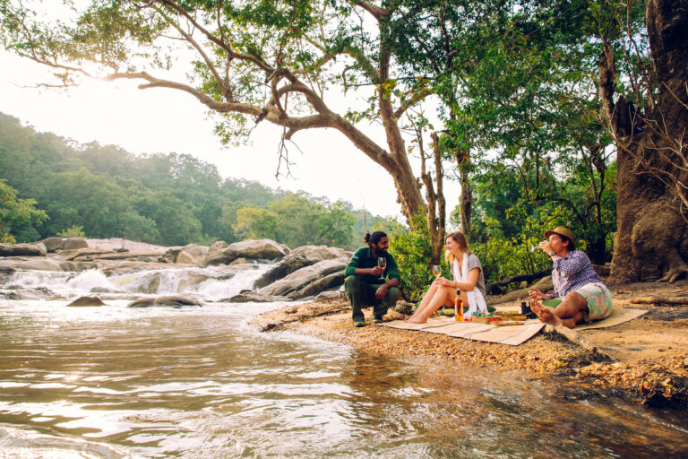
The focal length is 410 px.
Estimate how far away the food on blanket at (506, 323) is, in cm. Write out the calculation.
Opposite edges: (490, 323), (525, 321)
Real span ≈ 40.6 cm
Span in the image = √((525 − 490)² + (323 − 321)²) = 35 px
Distance = focal length × real span ÷ span in the image = 410 × 40.6 ÷ 35 = 475.6 cm
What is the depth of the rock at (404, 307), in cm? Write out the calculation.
Opposite edges: (395, 305), (414, 311)
Real span ≈ 31.2 cm
Span in the image = √((414 − 395)² + (311 − 305)²) = 20 px
Distance = focal length × real span ÷ span in the image = 410 × 31.2 ÷ 20 = 639.6 cm
